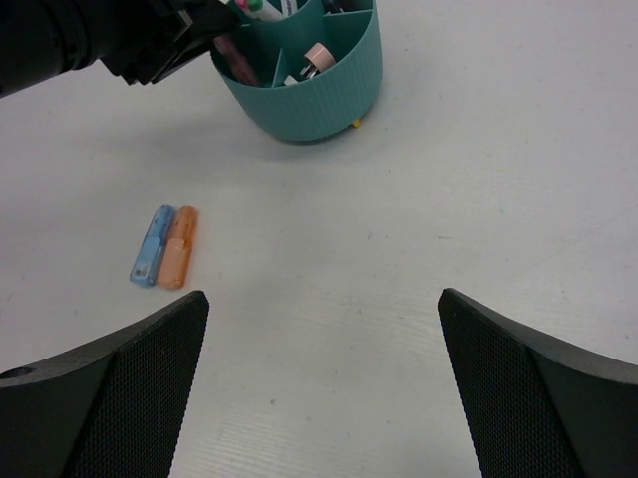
the surface at x=8, y=205 depth value - 47 centimetres.
camera-to-surface at x=281, y=386 distance - 32 centimetres.
the surface at x=607, y=438 distance from viewpoint - 6 centimetres.
range to the surface at x=355, y=194 - 36 centimetres.
depth to the surface at x=275, y=57 - 33 centimetres.
distance between the surface at x=355, y=194 and the surface at x=275, y=57 - 14 centimetres.
